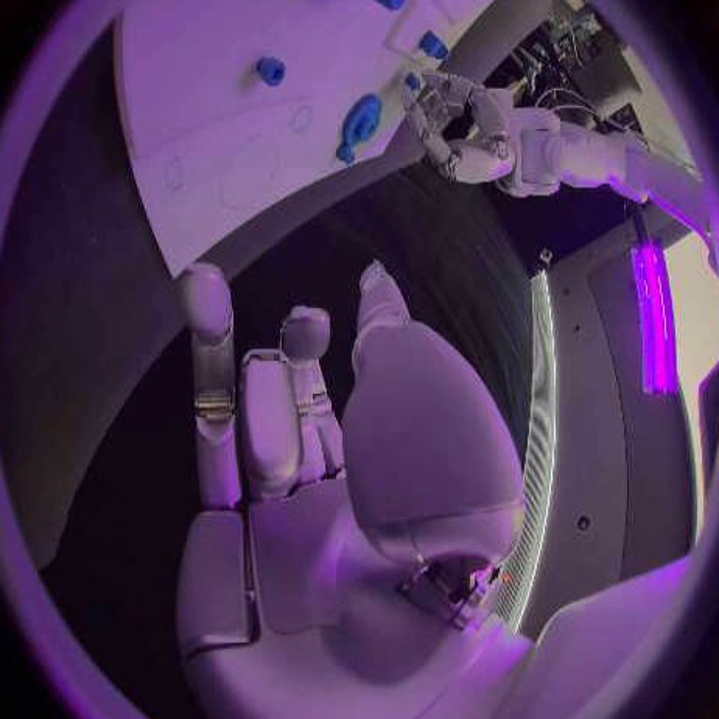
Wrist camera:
- Estimate depth: the spot at pixel x=193, y=182. Tell me briefly.
- 9.8 cm or so.
- Estimate depth: the spot at pixel x=256, y=210. Tell me briefly.
- 18.6 cm or so.
- Estimate depth: the spot at pixel x=176, y=333. Tell me briefly.
- 19.4 cm or so.
- Estimate depth: the spot at pixel x=312, y=168. Tell me briefly.
- 21.0 cm or so.
- Estimate depth: the spot at pixel x=254, y=175. Tell me briefly.
- 14.6 cm or so.
- Estimate depth: the spot at pixel x=355, y=137. Tell me briefly.
- 20.0 cm or so.
